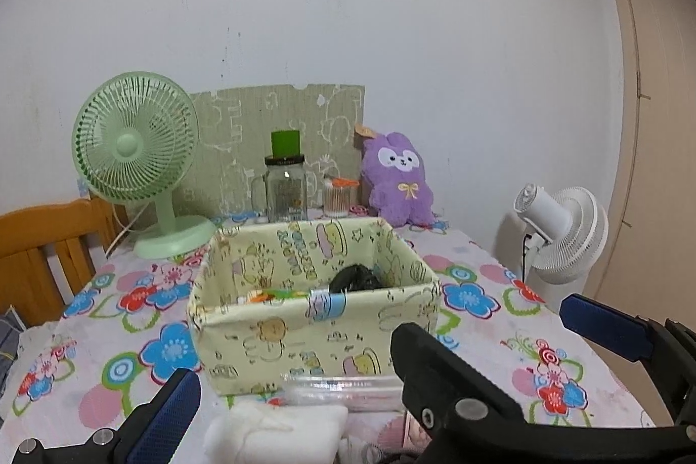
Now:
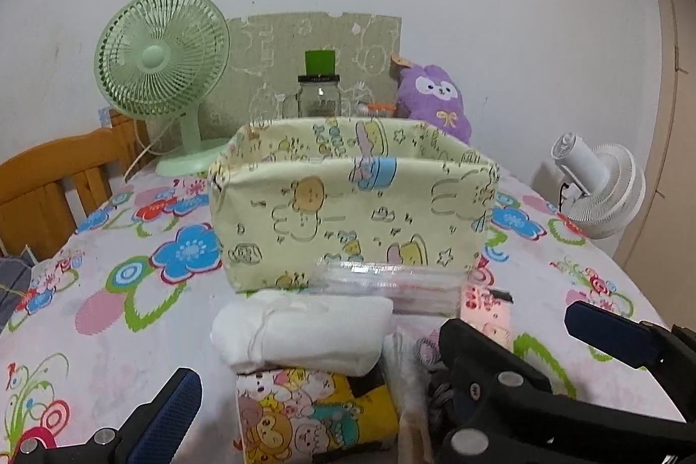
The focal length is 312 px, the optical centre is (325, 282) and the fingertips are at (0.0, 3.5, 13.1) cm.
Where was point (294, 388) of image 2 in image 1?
out of view
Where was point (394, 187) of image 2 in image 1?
[345, 316]
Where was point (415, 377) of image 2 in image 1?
out of view
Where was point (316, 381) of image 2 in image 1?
out of view
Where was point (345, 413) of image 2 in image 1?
out of view
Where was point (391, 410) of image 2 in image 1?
out of view
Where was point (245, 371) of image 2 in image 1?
out of view
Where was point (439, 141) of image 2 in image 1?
[392, 244]
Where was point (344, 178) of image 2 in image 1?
[301, 315]
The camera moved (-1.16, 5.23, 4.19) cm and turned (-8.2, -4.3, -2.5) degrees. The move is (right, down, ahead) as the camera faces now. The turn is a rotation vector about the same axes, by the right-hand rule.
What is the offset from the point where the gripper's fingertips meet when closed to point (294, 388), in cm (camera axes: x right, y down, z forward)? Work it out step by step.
In image 1: out of view, so can't triangulate
Depth ≈ 14.6 cm
Right of the camera ≈ -1.5 cm
Down from the camera ≈ 5.2 cm
Offset = (right, down, depth) - fingertips = (-1.5, 5.2, 14.6) - (0.0, 3.5, 13.1) = (-1.5, 1.7, 1.5) cm
If I closed now, would that point be between the fingertips? no
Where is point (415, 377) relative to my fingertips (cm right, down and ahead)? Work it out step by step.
In image 1: out of view, so can't triangulate
Depth ≈ 14.2 cm
Right of the camera ≈ 4.4 cm
Down from the camera ≈ 4.6 cm
Offset = (right, down, depth) - fingertips = (4.4, 4.6, 14.2) - (0.0, 3.5, 13.1) = (4.4, 1.1, 1.1) cm
If I closed now, would that point be between the fingertips? maybe
